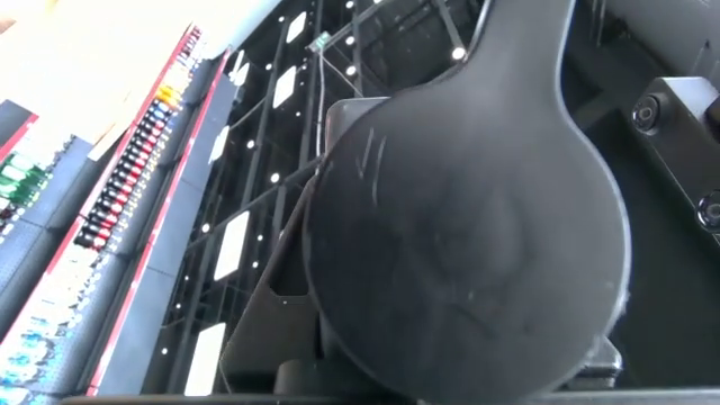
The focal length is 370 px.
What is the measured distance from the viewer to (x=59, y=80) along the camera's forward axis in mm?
665

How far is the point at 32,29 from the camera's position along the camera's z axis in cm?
52.2

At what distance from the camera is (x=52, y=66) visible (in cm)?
64.1

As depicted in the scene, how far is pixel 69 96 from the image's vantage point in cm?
69.2

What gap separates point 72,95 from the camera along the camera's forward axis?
691 millimetres
